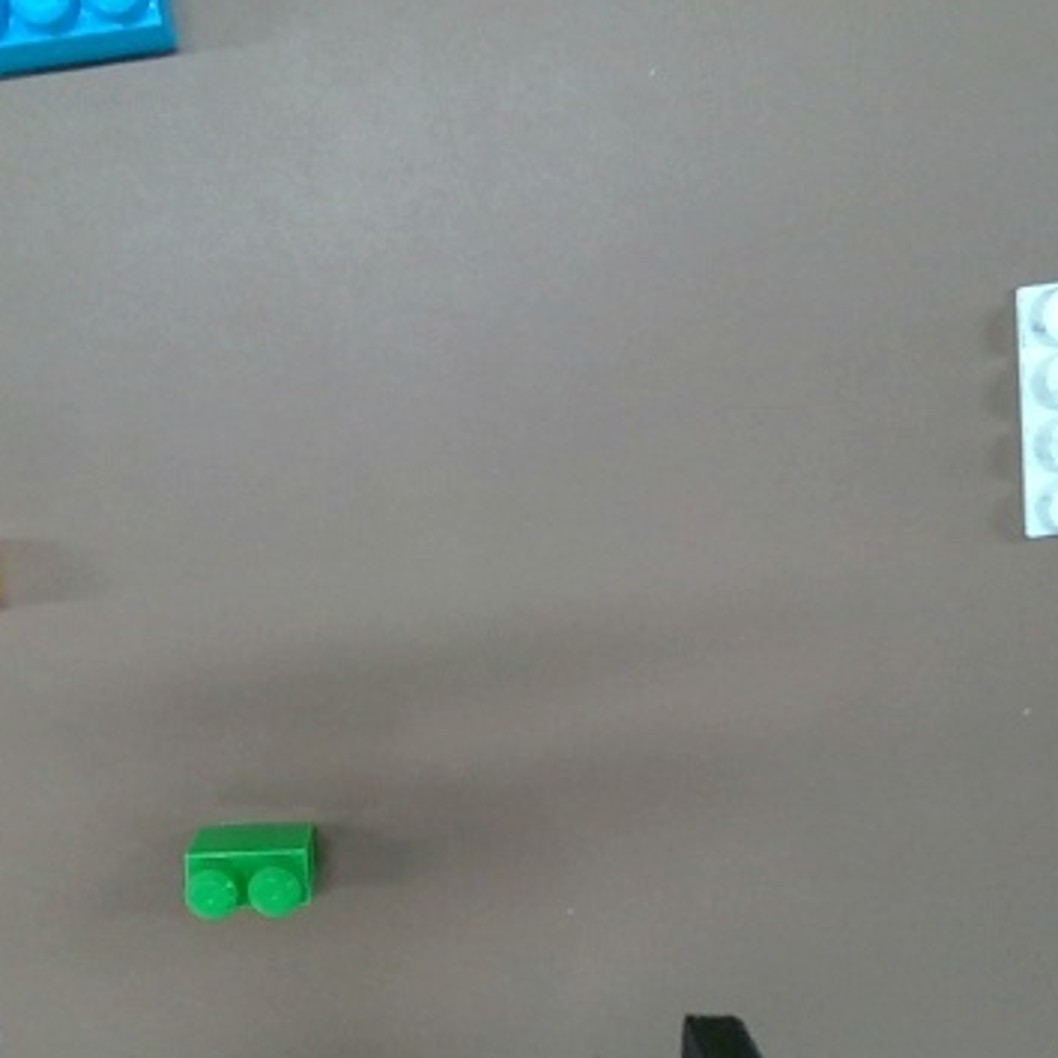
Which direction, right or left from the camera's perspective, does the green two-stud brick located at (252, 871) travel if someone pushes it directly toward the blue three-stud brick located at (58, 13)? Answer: left
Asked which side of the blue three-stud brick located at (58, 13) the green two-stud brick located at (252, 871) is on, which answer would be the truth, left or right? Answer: right
